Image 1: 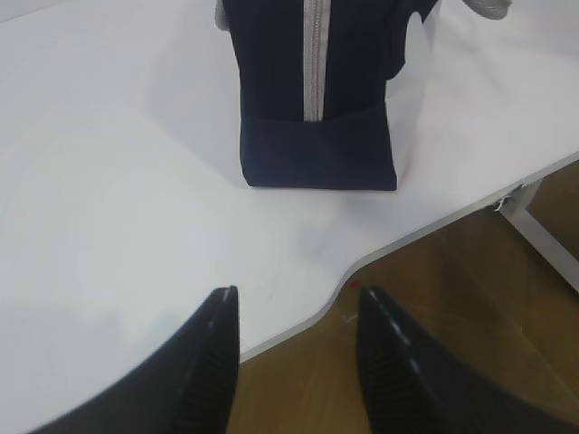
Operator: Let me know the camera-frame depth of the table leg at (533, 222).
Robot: Approx. 119.9 centimeters.
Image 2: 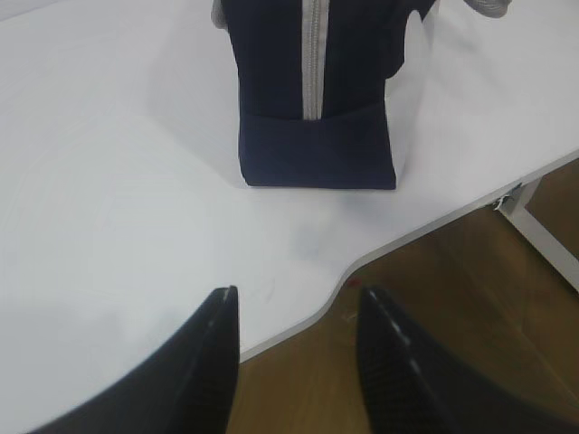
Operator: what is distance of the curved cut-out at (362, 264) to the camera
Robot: Approx. 32.1 centimeters.
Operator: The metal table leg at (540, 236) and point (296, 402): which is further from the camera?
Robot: The metal table leg at (540, 236).
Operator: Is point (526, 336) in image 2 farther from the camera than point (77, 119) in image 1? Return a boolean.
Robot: True
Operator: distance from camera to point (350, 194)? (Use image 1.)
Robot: Approx. 35.9 centimeters.
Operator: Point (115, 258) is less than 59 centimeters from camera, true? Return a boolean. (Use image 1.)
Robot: True
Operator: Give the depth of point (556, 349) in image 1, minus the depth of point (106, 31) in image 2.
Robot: 48.5 centimeters.
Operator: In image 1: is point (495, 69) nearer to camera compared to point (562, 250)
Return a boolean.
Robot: True
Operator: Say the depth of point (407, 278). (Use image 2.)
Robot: Approx. 115.3 centimeters.
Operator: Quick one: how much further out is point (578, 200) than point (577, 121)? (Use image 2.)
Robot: Approx. 82.4 centimeters.
